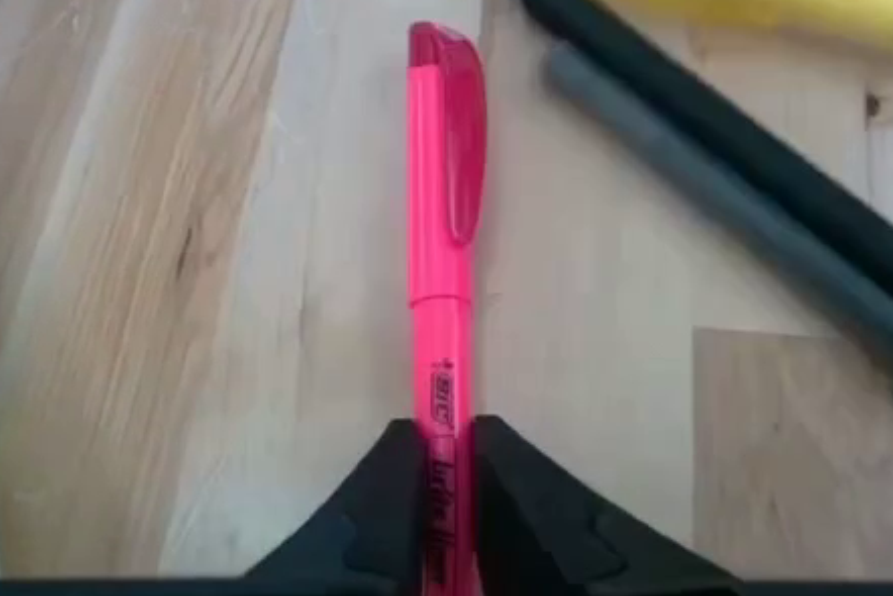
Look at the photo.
### If the camera were centred on the black pen at (x=756, y=164) and should pan to centre the pink pen at (x=445, y=213), which pan direction would be an error, left or right?
right

### In a mirrored, selfie-style preview of this shot, which way from the black pen at (x=756, y=164) is the pink pen at (x=445, y=213): right or left?
right

